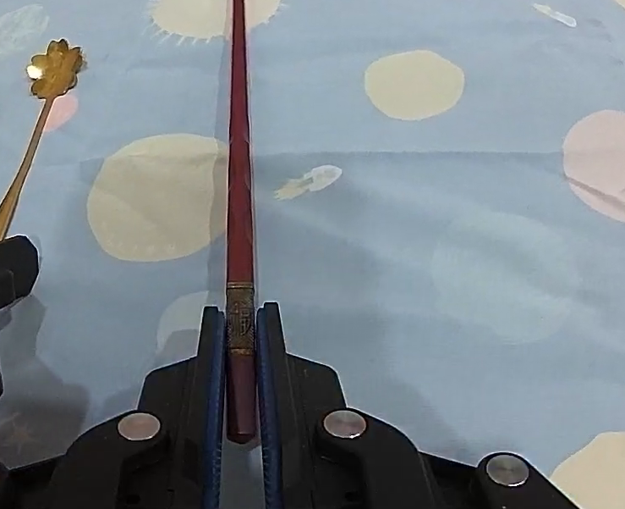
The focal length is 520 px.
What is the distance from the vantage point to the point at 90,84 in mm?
195

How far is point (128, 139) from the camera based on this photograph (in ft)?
0.581

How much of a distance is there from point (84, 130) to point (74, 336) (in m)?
0.085

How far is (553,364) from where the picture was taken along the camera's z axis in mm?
125

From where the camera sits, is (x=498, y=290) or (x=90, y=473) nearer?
(x=90, y=473)

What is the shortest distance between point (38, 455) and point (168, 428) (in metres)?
0.076

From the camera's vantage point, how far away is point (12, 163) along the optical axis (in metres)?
0.179

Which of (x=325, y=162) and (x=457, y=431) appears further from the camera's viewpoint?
(x=325, y=162)

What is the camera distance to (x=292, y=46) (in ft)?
0.631

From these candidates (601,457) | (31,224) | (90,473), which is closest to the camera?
(90,473)

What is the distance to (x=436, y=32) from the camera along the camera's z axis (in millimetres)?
188

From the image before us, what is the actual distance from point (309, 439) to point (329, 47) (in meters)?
0.156

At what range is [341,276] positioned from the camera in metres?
0.143

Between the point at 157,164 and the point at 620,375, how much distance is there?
15.7 cm

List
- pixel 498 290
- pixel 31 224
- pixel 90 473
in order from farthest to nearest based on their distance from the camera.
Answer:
pixel 31 224, pixel 498 290, pixel 90 473

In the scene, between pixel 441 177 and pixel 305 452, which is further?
pixel 441 177

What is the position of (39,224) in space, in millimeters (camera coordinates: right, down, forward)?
(-93, -9, 162)

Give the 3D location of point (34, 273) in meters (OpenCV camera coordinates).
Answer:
(-0.087, 0.008, 0.149)

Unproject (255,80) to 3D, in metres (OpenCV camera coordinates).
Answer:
(-0.020, -0.064, 0.185)

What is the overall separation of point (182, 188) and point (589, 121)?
14.1cm

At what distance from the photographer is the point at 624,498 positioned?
0.344 feet

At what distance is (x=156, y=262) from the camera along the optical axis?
151 mm
